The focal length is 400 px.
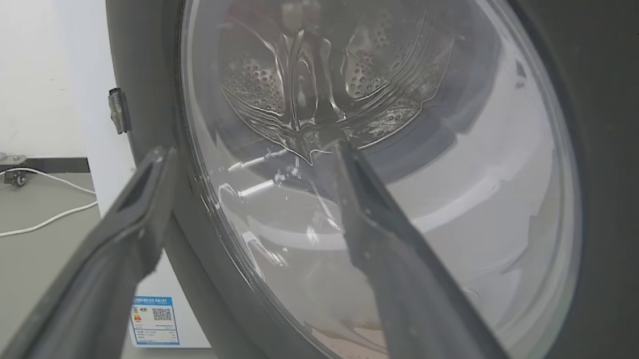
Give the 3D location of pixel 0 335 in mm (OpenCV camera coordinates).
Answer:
(-563, 282, 653)

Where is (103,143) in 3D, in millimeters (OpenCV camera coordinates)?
(-250, -40, 430)

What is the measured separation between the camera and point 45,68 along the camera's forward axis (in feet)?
3.03

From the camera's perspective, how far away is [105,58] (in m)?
0.38

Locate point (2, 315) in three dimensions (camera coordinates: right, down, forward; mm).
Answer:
(-597, 263, 694)

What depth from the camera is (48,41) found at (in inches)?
34.89

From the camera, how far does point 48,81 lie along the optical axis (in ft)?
3.09

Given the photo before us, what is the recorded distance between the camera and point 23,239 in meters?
0.86

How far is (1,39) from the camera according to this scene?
0.87 meters

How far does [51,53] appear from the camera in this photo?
0.90m

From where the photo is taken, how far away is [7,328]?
25.80 inches

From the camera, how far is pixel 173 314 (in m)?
0.60
